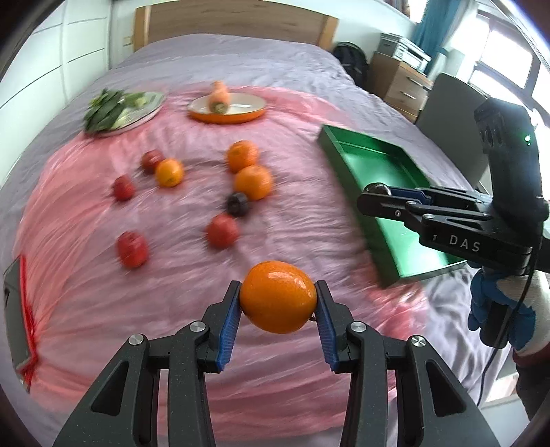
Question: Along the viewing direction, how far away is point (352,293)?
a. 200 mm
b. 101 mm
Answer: a

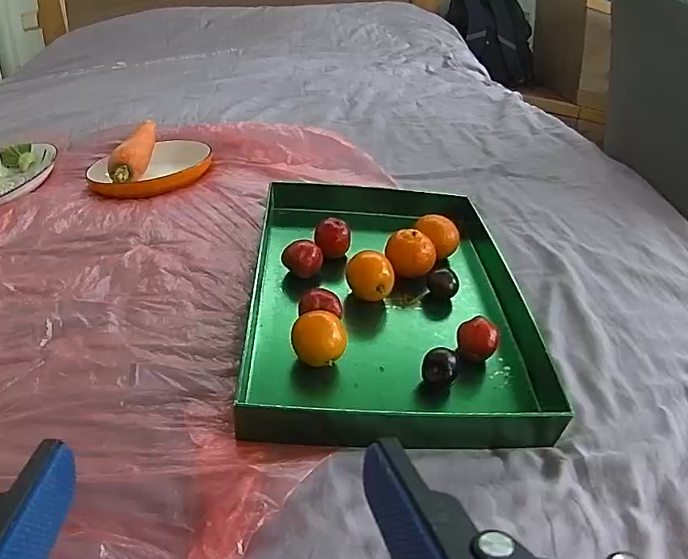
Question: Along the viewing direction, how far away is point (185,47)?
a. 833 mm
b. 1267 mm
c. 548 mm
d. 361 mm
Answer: b

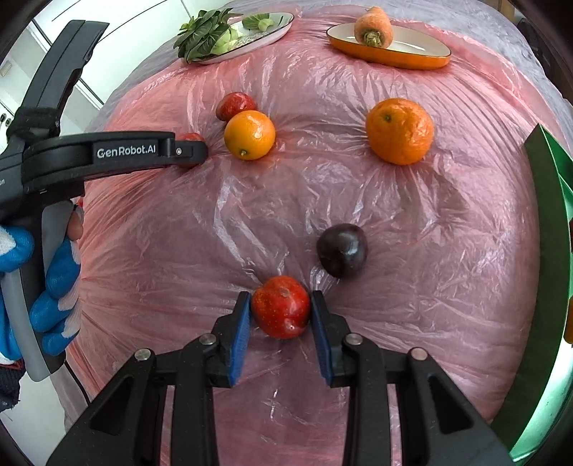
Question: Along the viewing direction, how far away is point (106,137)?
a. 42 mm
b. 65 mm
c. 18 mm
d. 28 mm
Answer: b

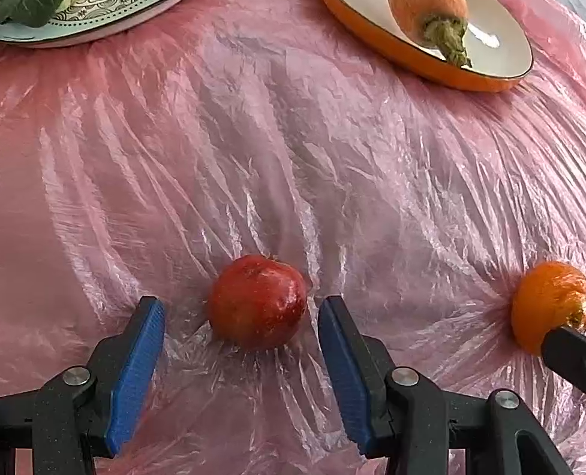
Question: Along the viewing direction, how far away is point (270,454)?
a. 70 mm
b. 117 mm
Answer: b

